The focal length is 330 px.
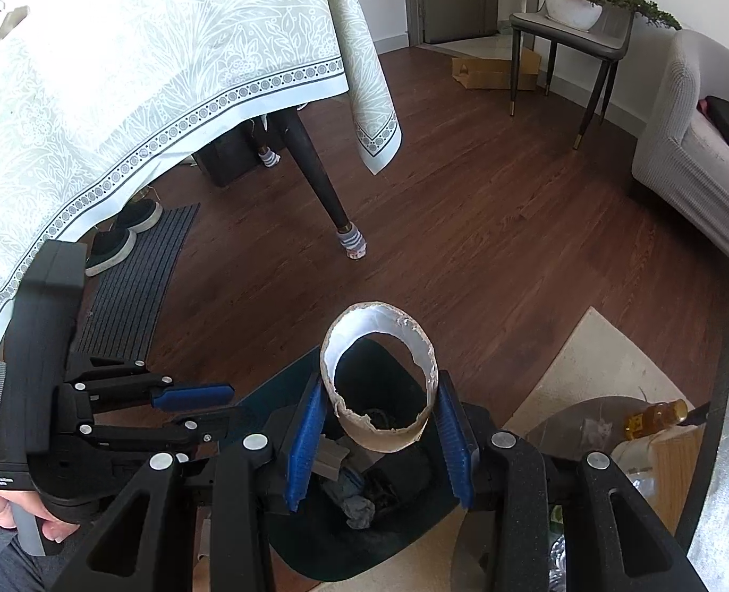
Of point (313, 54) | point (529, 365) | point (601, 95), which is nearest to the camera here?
point (313, 54)

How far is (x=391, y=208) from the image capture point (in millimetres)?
843

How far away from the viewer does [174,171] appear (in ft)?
3.79

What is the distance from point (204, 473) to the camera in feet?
0.22

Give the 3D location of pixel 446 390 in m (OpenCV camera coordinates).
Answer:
(0.027, 0.031, 0.102)

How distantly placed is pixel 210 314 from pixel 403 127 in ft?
2.94

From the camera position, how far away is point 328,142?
3.493ft

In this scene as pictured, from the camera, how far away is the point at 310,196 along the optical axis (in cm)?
91.3

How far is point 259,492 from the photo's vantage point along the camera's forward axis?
0.211 ft

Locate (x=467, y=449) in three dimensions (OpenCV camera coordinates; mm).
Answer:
(26, 39, 73)

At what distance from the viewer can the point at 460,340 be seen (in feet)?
2.07

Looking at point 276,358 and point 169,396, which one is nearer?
point 169,396

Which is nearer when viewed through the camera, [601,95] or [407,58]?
[601,95]

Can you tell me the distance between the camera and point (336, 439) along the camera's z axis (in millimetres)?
554

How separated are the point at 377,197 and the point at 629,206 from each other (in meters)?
0.82

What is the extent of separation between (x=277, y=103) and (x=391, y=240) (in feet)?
1.62

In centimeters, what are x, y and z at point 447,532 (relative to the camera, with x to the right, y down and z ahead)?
(13.7, 40.6, 43.7)

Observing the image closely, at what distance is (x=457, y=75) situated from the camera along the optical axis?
50.49 inches

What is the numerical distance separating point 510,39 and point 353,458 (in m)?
2.86

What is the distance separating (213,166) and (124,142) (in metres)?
0.77

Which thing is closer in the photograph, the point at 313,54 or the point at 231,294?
the point at 313,54

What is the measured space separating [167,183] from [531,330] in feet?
4.53

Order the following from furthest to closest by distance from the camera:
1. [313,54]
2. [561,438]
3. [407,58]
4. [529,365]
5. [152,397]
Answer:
[407,58]
[529,365]
[561,438]
[313,54]
[152,397]
